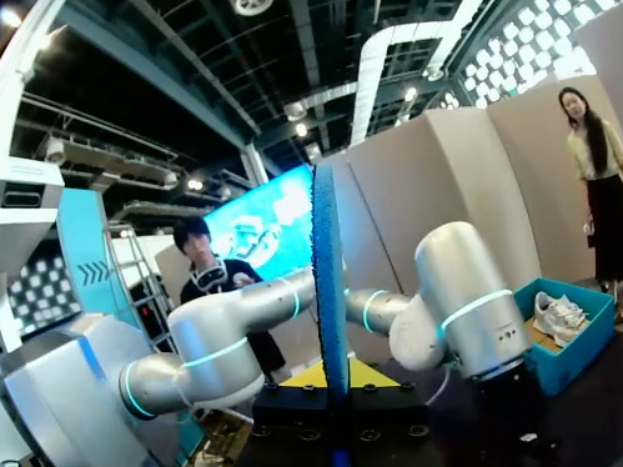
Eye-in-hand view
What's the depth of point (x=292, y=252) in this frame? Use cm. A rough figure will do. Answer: 181 centimeters
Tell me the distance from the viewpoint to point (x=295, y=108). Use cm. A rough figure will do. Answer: 547 centimeters
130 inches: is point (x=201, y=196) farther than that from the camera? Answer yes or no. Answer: yes
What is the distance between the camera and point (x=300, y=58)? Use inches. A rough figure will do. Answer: 175 inches
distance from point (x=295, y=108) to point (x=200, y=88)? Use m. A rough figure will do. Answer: 2.16 meters
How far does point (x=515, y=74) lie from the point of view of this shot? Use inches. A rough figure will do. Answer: 130 inches
